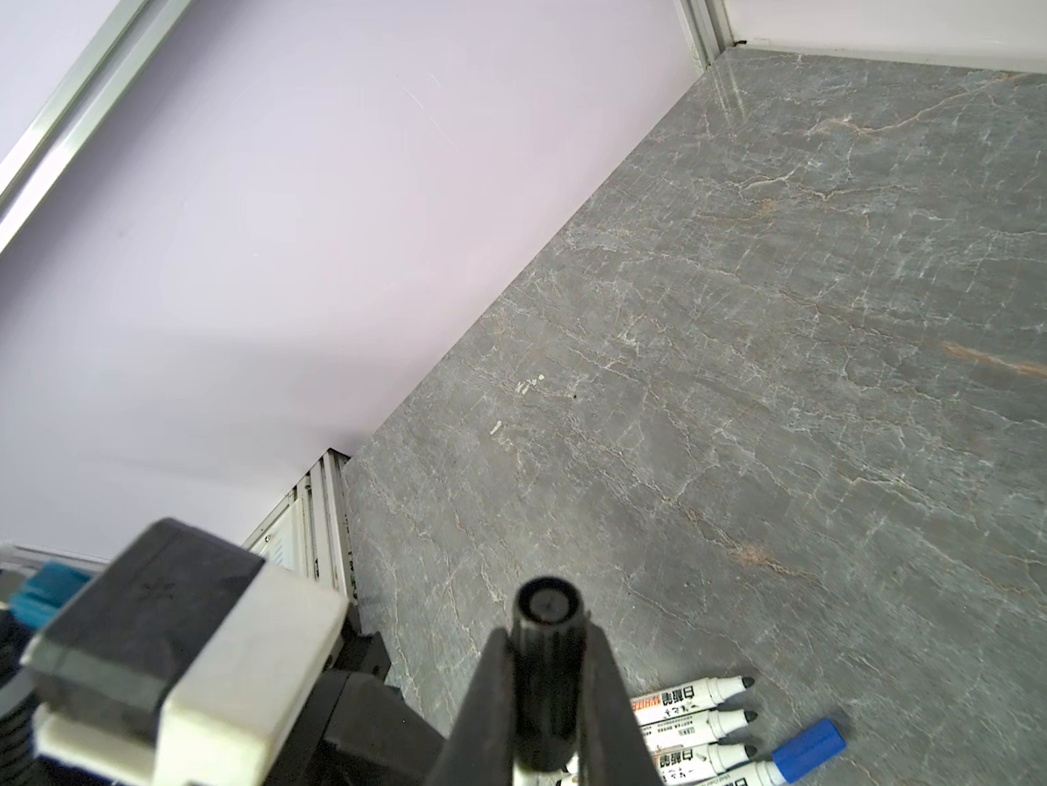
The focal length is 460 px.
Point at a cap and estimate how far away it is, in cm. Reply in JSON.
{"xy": [817, 745], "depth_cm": 22.5}
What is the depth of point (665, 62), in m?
0.560
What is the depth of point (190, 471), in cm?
58.9
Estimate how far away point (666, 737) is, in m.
0.264
